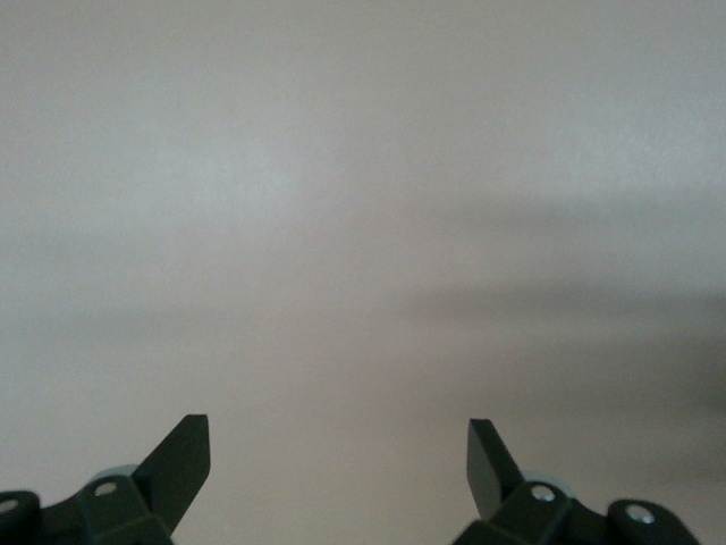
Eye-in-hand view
Query: Tell me the distance between the camera and the table at pixel (x=363, y=227). No need to be exact.
Result: About 466 mm.
Query: Could you estimate how far point (x=391, y=346) is from the camera? No need to be exact.
Result: About 486 mm.
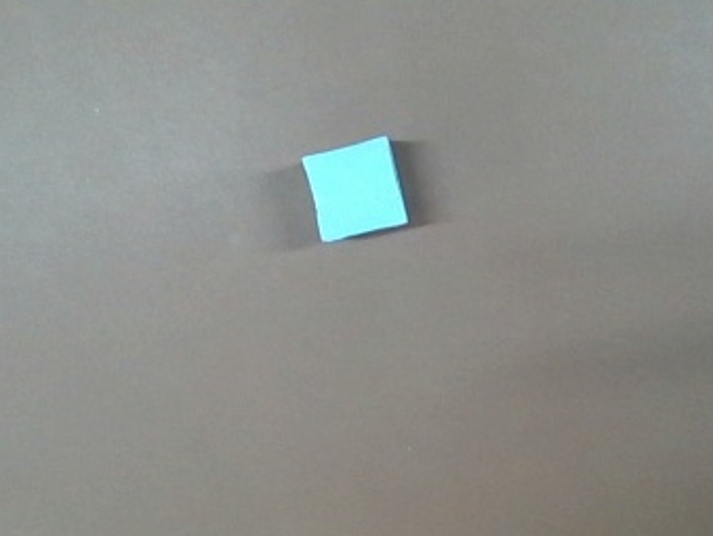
Query: Tell me the distance between the camera and point (x=446, y=513). No need to be exact.
Result: About 631 mm.
Query: Could you estimate how far point (x=432, y=230) is from the camera? No need to be exact.
Result: About 613 mm.
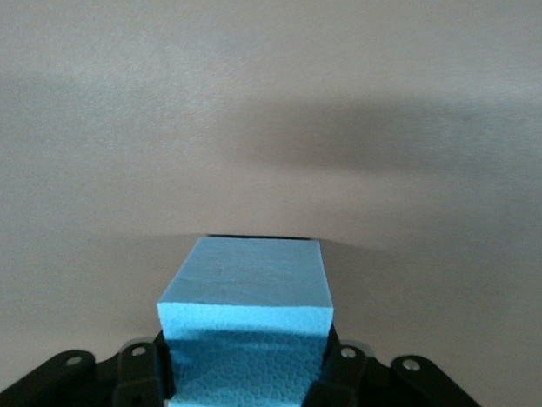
Query: Tell me the distance between the camera and point (x=37, y=103). No need to be exact.
Result: About 157 mm.
Query: Could you estimate how far point (x=321, y=212) is from the camera? No need to be exact.
Result: About 162 mm.
